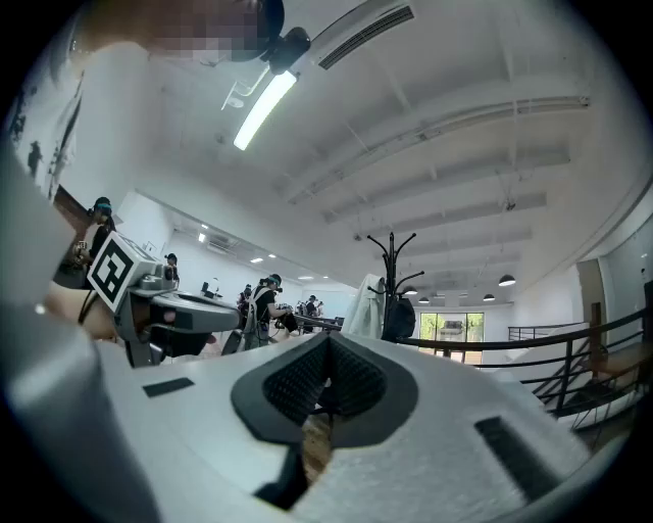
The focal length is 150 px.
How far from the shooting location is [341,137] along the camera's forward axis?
6.500ft

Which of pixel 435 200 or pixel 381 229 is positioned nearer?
pixel 435 200

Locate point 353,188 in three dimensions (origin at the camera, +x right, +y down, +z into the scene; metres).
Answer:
(0.553, -1.473, 3.054)

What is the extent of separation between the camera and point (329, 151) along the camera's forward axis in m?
2.253

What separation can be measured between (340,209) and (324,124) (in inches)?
85.14

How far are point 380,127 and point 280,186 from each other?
7.682 feet

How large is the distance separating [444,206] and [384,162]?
1846 millimetres

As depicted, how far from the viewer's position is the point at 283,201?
3.642m

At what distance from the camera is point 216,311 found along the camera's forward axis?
16.0cm

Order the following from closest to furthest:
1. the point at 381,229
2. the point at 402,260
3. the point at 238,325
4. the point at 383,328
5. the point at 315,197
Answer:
the point at 238,325 → the point at 383,328 → the point at 315,197 → the point at 381,229 → the point at 402,260

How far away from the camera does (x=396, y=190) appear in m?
2.898

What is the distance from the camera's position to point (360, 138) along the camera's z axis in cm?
193.5

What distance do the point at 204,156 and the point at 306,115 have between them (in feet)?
7.306

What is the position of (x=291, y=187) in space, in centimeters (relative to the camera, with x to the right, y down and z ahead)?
(-77.6, -154.0, 312.2)

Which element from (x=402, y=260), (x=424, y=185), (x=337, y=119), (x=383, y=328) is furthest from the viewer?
(x=402, y=260)

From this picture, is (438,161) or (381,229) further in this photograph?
(381,229)

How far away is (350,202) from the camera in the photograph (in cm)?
350.7

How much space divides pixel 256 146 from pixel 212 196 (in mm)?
1362

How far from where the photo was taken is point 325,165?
2.498 meters

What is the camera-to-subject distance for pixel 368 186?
2.932 m

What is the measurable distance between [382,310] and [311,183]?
280.7 cm

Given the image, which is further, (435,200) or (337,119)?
(435,200)

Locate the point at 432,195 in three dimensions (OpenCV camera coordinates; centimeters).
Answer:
(219.0, -131.5, 273.2)
